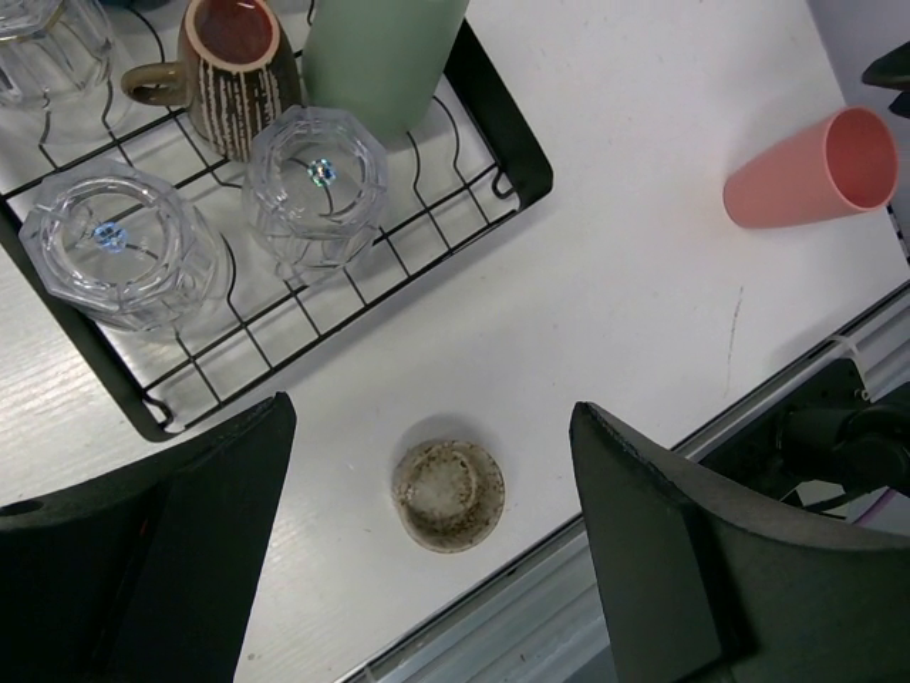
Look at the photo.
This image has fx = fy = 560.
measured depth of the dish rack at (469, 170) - 41.3 cm
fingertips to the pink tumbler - 39.6 cm
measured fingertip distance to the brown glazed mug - 20.7 cm
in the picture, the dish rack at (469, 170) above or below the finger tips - above
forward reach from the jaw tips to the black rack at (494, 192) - 27.2 cm
